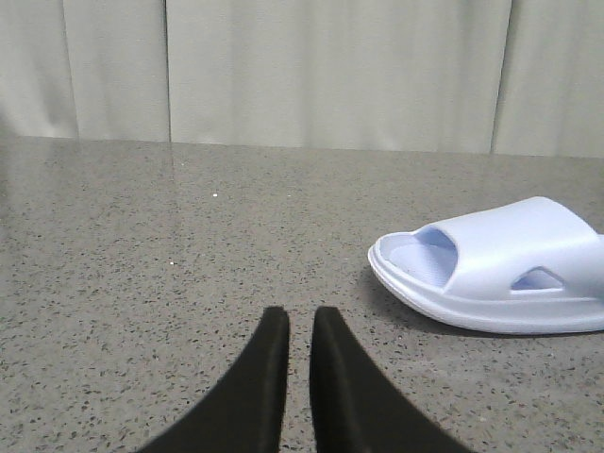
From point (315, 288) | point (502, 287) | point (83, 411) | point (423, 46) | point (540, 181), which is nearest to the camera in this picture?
point (83, 411)

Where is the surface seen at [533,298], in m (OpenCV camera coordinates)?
(0.129, 0.051, 0.263)

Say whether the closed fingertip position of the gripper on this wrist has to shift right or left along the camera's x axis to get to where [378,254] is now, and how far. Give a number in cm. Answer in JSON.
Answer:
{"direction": "right", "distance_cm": 4.7}

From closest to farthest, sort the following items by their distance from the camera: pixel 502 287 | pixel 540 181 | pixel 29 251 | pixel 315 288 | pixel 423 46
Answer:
1. pixel 502 287
2. pixel 315 288
3. pixel 29 251
4. pixel 540 181
5. pixel 423 46

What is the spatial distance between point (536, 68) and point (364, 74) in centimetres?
22.0

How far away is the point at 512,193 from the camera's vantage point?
0.49m

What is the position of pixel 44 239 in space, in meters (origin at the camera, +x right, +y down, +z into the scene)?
(-0.195, 0.024, 0.355)

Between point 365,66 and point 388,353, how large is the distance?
43.4 centimetres

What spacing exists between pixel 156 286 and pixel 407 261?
0.535 feet

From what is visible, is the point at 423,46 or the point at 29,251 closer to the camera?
the point at 29,251

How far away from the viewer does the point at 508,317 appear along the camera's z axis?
0.26 metres

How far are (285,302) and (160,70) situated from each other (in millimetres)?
412

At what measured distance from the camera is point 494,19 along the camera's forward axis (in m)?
0.58

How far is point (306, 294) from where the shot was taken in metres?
0.30

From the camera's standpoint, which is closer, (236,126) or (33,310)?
(33,310)

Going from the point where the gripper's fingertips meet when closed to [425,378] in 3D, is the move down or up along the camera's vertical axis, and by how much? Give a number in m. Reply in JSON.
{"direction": "down", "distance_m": 0.053}

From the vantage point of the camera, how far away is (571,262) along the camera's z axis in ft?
0.84

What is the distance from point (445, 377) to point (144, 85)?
51.1 centimetres

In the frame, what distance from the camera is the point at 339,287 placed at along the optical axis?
31.0 centimetres

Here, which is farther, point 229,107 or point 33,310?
point 229,107

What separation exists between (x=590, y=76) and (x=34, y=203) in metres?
0.67

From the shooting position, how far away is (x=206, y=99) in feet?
1.97

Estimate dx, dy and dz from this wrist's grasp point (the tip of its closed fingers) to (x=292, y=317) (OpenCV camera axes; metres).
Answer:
(-0.006, 0.032, 0.160)

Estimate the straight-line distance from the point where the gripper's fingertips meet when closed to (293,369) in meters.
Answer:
0.13

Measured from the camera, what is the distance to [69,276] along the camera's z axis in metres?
0.31

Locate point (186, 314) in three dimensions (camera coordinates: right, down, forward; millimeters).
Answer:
(-69, 63, 275)

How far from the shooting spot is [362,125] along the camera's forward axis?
0.63 meters
